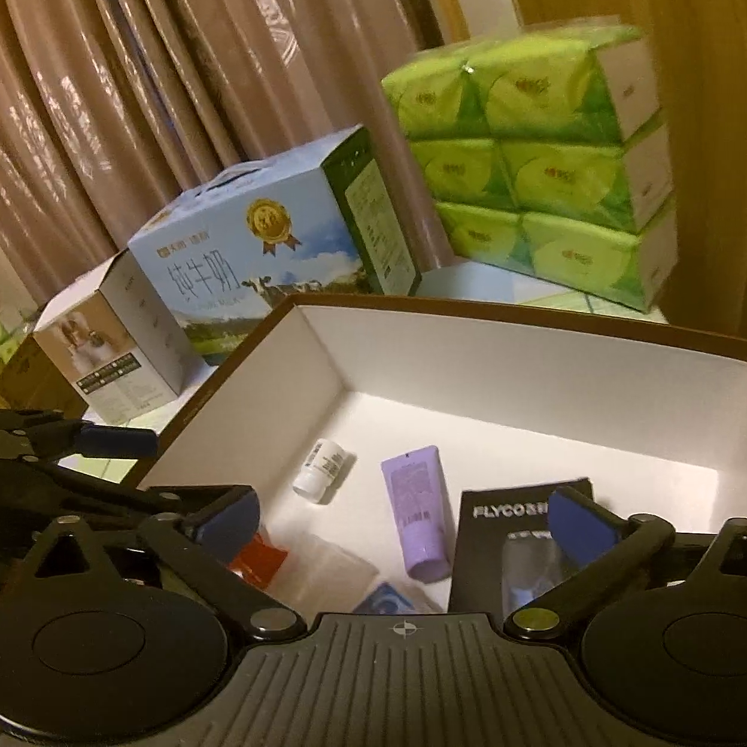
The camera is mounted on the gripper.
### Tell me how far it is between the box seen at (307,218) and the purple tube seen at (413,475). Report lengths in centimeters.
Approximately 23.3 cm

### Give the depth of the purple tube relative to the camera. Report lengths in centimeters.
Approximately 32.3 cm

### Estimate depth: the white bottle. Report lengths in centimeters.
Approximately 34.4 cm

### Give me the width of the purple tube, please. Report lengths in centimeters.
Approximately 3.3 cm

